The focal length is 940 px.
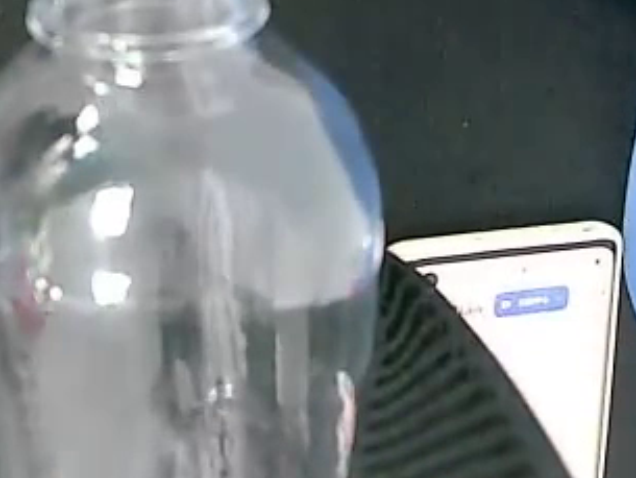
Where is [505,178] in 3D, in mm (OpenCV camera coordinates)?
(51, -17, 265)

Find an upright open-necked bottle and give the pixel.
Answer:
[165, 278]

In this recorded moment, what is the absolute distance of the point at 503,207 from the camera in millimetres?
268

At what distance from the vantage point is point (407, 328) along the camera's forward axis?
0.115m

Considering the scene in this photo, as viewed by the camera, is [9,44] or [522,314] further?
[522,314]

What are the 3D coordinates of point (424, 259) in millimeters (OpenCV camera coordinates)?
(28, 5, 259)

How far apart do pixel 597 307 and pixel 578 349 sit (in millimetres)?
13

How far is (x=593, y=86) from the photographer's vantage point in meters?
0.266

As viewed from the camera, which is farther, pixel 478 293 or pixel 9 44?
pixel 478 293

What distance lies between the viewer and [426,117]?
0.252 meters

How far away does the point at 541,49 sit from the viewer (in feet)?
0.844

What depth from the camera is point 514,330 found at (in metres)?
0.275

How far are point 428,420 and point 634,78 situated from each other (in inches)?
7.69

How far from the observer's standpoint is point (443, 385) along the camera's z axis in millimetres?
106

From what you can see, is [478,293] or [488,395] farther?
[478,293]

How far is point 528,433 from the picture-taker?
3.86 inches

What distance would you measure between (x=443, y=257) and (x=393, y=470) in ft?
0.551

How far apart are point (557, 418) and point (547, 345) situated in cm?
2.3
